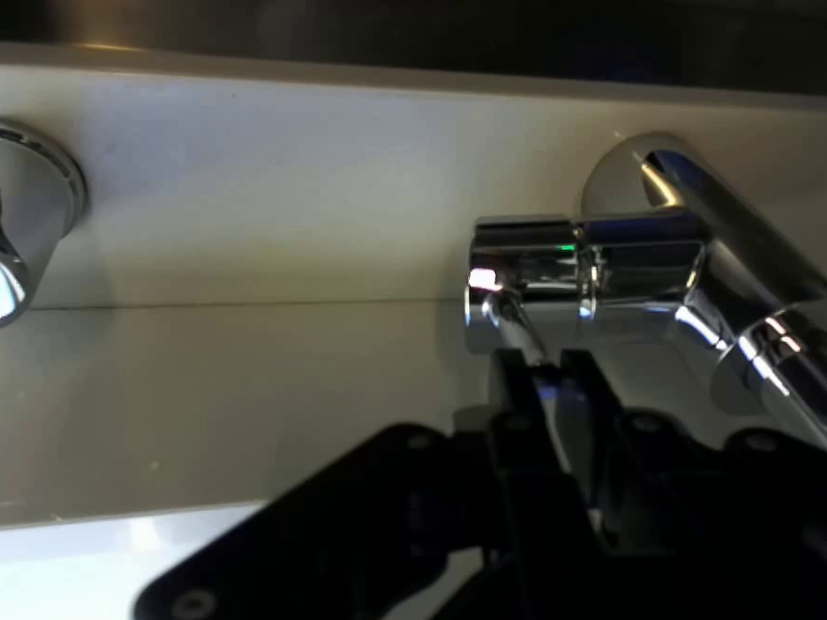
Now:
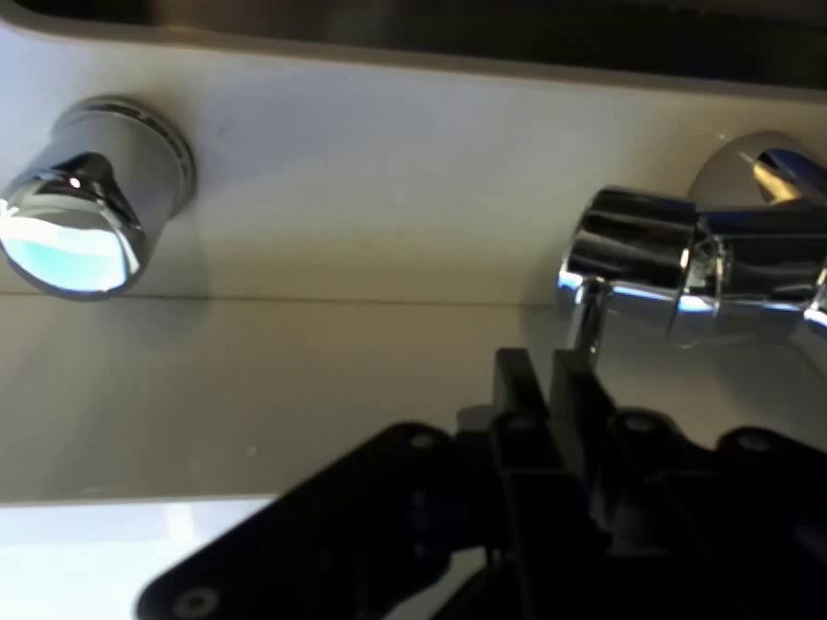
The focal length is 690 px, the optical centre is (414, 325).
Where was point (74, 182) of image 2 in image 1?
out of view
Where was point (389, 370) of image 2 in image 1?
[296, 376]
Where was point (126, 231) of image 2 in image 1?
[7, 263]
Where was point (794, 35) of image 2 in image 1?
[699, 18]
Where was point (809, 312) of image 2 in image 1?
[679, 313]
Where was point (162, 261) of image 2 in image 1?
[58, 277]
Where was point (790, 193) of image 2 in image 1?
[672, 197]
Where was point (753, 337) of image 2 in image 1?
[632, 337]
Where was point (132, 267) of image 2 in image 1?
[19, 296]
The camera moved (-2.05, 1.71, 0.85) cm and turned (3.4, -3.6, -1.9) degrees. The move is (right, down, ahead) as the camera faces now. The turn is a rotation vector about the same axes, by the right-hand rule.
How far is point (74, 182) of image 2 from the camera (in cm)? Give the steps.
Same point in image 1: out of view, so can't triangulate
Estimated depth ~ 18.9 cm
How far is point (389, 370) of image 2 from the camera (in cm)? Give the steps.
Same point in image 1: (296, 376)
Lens distortion: small
Corrected for the turn = (296, 376) rotated by (-3.4, 3.6, 1.9) degrees = (337, 414)
Shift in x = 337 - 389 = -52 px
Pixels from centre = 337 - 414 = -77 px
Depth = (focal length * move right - pixels from centre * move ahead) / shift = (690 * (-2.05) - (-77) * 0.85) / (-52) = (-1414.5 - (-65.45)) / (-52) = -1349.05 / (-52) = 25.9 cm
